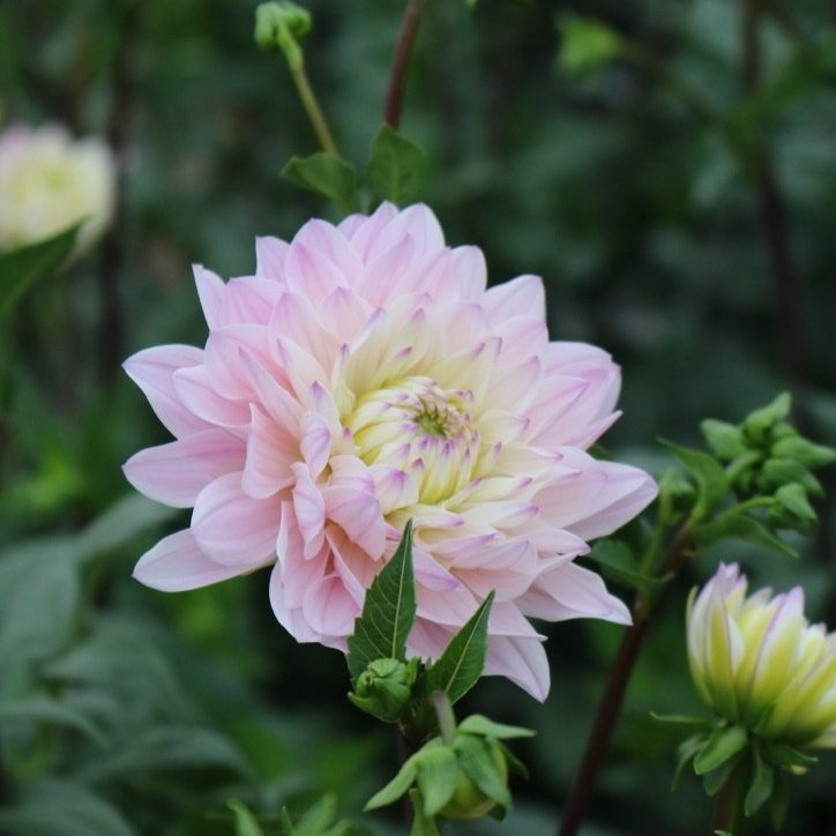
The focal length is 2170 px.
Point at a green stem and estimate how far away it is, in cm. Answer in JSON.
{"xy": [311, 103], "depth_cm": 58.3}
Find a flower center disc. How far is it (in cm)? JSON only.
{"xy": [418, 434], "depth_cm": 49.9}
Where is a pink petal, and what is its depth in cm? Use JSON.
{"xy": [183, 566], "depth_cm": 48.8}
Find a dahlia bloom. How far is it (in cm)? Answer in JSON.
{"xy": [388, 439], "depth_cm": 50.4}
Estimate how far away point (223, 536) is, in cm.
47.8
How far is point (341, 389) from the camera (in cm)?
50.7
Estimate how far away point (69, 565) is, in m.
0.684
